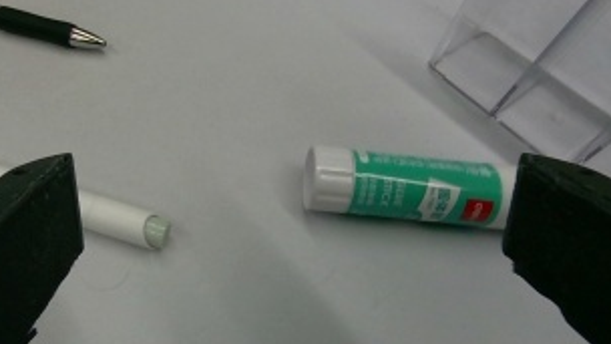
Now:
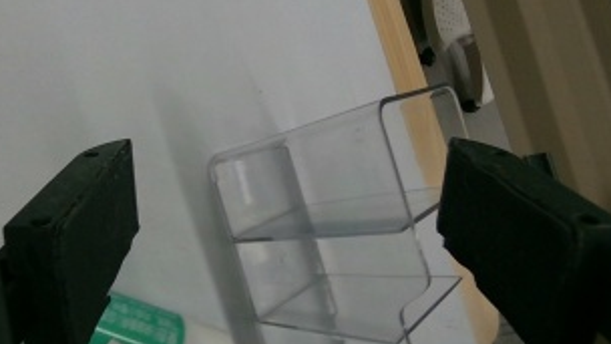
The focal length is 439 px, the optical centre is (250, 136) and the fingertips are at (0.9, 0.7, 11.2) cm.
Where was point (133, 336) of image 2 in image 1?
[446, 175]
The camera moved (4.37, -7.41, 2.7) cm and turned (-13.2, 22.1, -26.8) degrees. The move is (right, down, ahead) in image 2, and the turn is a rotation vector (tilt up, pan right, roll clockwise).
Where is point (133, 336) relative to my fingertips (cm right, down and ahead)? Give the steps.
Match in image 1: (446, 175)
Lens distortion: small
Without the rotation = (446, 175) rotated by (13.2, -22.1, 26.8) degrees = (257, 116)
Parallax in y = 116 - 336 = -220 px
Pixels from centre = 116 - 136 = -20 px
Depth = (focal length * move down - pixels from centre * move ahead) / parallax = (439 * (-7.41) - (-20) * 2.7) / (-220) = (-3252.99 - (-54)) / (-220) = -3198.99 / (-220) = 14.5 cm
Right of the camera = (x - centre x) * depth / focal length = (133 - 250) * 14.5 / 439 = -3.9 cm
Down from the camera = (y - centre y) * depth / focal length = (336 - 136) * 14.5 / 439 = 6.6 cm
From the fingertips = (right, down, depth) - fingertips = (-3.9, 6.6, 14.5) - (0.9, 0.7, 11.2) = (-4.8, 5.9, 3.3) cm
Is that point where the fingertips would close? no
